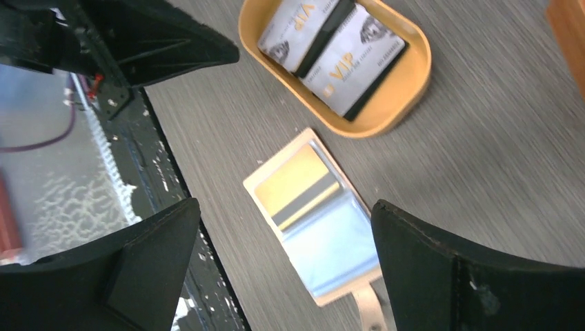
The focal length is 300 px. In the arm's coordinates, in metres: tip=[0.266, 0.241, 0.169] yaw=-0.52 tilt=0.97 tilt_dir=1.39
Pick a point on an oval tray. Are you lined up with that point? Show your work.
Oval tray: at (397, 96)
Spot straight below the gripper: (356, 190)
Offset right in the image ≈ 0.039 m
Offset up in the image ≈ 0.085 m
Image right, in the arm's axes = (cos(yaw), sin(yaw)) = (cos(-0.52), sin(-0.52)) = (0.868, -0.497)
Image up, in the arm's axes = (-sin(yaw), cos(yaw)) = (0.497, 0.868)
Move = offset right * image right + offset up * image up = 0.039 * (0.868, -0.497) + 0.085 * (0.497, 0.868) = (0.076, 0.054) m
Goal = tip + move = (0.266, 0.241) + (0.076, 0.054) = (0.342, 0.295) m
Length of the move = sqrt(0.076^2 + 0.054^2) = 0.093 m
Lined up (within 0.02 m)? 0.093 >= 0.02, so no
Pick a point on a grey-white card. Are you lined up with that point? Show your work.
Grey-white card: at (364, 46)
Spot straight below the gripper: (356, 190)
Offset right in the image ≈ 0.012 m
Offset up in the image ≈ 0.131 m
Image right, in the arm's axes = (cos(yaw), sin(yaw)) = (cos(-0.52), sin(-0.52)) = (0.868, -0.497)
Image up, in the arm's axes = (-sin(yaw), cos(yaw)) = (0.497, 0.868)
Move = offset right * image right + offset up * image up = 0.012 * (0.868, -0.497) + 0.131 * (0.497, 0.868) = (0.076, 0.108) m
Goal = tip + move = (0.266, 0.241) + (0.076, 0.108) = (0.342, 0.349) m
Length of the move = sqrt(0.076^2 + 0.108^2) = 0.132 m
Lined up (within 0.02 m)? 0.132 >= 0.02, so no
